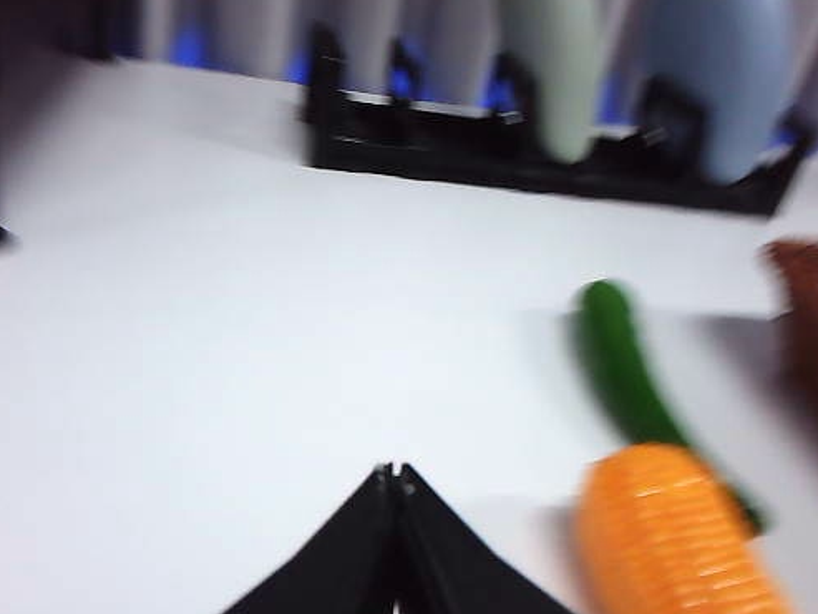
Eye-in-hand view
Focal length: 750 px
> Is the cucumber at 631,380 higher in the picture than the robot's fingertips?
yes
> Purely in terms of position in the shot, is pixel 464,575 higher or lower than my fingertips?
lower
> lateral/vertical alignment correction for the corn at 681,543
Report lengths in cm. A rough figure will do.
9 cm right, then 7 cm down
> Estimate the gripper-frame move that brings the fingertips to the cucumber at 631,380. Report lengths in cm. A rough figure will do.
11 cm right, then 7 cm down, then 21 cm forward
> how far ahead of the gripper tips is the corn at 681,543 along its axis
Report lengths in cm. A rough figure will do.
approx. 8 cm
